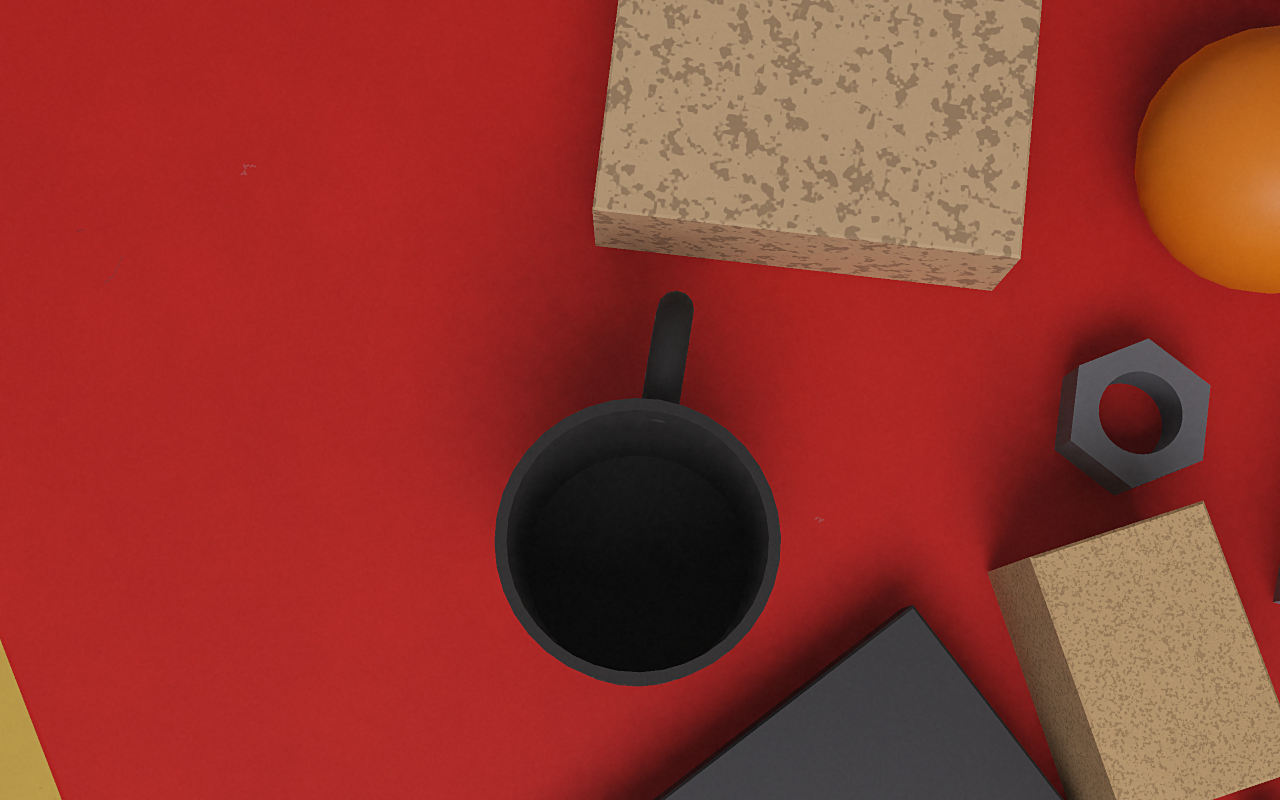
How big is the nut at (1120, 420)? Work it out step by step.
Actual size ≈ 4.7 cm
Opposite edges: (1055, 446), (1209, 386)
Apparent size = √((1209 - 1055)² + (446 - 386)²) = 165 px
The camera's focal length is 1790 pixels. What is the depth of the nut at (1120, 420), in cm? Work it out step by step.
Depth = focal length · actual size / apparent size = 1790 · 4.7 / 165 = 51.0 cm
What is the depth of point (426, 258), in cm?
54.6
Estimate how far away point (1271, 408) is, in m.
0.540
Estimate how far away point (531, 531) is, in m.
0.524
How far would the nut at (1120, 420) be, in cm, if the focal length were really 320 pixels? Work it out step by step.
Depth = focal length · actual size / apparent size = 320 · 4.7 / 165 = 9.1 cm
